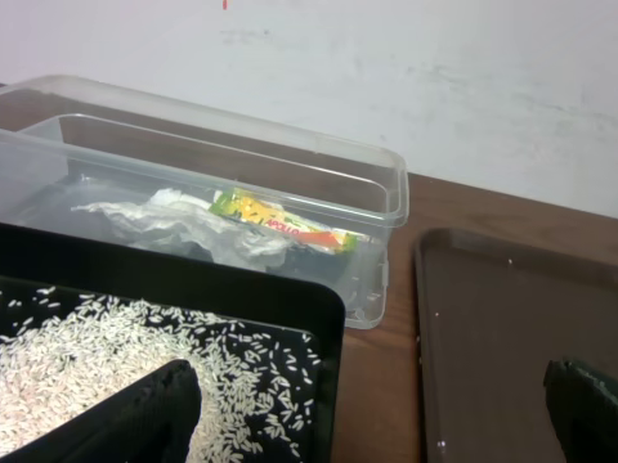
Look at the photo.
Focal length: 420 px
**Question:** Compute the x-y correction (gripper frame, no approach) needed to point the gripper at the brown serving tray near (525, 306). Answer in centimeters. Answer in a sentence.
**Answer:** The sideways and vertical offset from the gripper's axis to the brown serving tray near (525, 306) is 15.2cm to the right and 17.2cm down.

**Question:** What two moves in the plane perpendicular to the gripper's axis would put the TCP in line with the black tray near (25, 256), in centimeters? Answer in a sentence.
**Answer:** To line the gripper up with the black tray near (25, 256) in its own frame, it should move 24.2cm to the left and 7.1cm down.

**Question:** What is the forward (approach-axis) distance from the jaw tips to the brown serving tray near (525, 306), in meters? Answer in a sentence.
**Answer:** The axial distance from the jaws to the brown serving tray near (525, 306) is 0.263m.

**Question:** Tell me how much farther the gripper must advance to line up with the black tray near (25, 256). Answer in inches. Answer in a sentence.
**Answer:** The forward distance from the fingertips along the gripper's pointing direction to the black tray near (25, 256) is 7.2in.

